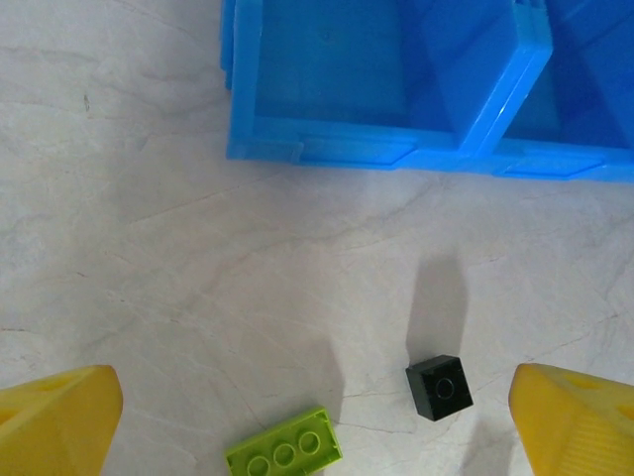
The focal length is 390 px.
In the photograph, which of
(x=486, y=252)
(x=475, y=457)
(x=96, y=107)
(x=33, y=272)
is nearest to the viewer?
(x=33, y=272)

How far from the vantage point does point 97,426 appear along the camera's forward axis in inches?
3.33

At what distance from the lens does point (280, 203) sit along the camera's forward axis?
0.868 feet

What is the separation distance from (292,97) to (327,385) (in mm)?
199

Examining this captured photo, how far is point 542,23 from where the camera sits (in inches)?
7.93

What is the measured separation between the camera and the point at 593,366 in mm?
309

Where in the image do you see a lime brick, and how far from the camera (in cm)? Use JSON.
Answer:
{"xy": [284, 456], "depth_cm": 22.6}

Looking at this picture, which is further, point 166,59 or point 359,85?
point 359,85

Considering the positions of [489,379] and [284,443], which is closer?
[284,443]

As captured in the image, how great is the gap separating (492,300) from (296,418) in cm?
17.1

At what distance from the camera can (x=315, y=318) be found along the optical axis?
0.842ft

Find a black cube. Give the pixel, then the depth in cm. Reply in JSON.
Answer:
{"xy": [439, 387], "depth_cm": 24.7}

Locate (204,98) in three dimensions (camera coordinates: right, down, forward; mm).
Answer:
(-73, -96, 264)

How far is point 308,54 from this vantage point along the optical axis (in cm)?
28.8

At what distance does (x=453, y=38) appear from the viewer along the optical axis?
0.806ft

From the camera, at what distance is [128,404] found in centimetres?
21.9

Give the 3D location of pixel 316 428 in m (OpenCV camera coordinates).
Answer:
(0.003, 0.115, 0.234)

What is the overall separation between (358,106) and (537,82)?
18.0 centimetres

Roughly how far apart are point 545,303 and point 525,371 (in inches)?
10.24
